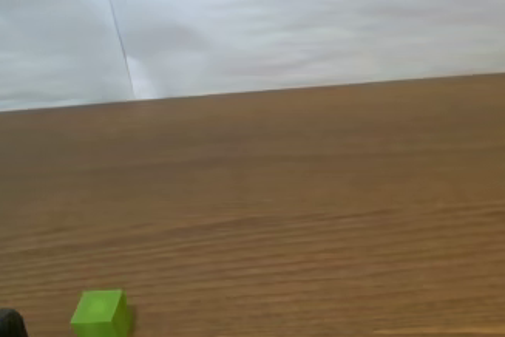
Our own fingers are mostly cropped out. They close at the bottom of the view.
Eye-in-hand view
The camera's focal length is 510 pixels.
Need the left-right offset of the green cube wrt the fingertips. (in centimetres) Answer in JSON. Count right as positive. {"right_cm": -11.4}
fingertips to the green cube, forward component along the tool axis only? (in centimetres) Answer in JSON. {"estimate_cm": 13.4}
